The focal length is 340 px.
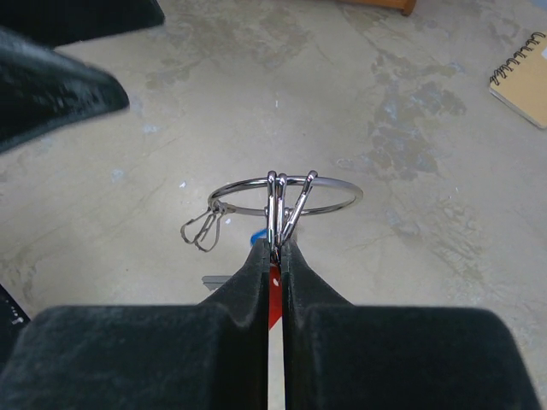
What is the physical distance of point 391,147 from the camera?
395 millimetres

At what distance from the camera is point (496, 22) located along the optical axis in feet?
1.395

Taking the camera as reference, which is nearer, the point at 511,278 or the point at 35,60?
the point at 35,60

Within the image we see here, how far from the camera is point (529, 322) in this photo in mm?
344

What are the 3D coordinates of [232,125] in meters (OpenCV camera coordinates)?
(-0.057, -0.104, 0.413)

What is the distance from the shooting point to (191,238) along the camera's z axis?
0.384 m

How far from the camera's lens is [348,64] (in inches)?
16.66

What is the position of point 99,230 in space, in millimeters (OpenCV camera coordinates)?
(-212, 24, 392)

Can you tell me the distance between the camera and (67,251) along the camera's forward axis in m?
0.389

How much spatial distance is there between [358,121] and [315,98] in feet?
0.197

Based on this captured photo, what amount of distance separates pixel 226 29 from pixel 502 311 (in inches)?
18.59

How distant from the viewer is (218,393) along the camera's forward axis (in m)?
0.037

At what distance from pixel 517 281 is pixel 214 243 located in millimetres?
332

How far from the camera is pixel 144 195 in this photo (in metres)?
0.399

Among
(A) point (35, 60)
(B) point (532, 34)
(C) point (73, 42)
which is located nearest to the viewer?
(A) point (35, 60)

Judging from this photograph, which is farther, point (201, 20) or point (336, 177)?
point (201, 20)

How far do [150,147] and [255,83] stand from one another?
15.4cm
